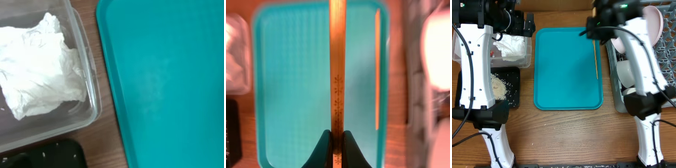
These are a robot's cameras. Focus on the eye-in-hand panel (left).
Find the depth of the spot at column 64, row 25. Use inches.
roughly 14.7 in
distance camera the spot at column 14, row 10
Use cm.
roughly 35.6 cm
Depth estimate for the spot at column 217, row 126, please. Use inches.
roughly 15.6 in
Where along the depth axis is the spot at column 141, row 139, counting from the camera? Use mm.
roughly 394 mm
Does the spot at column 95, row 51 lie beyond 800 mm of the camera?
no
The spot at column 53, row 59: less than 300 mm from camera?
no
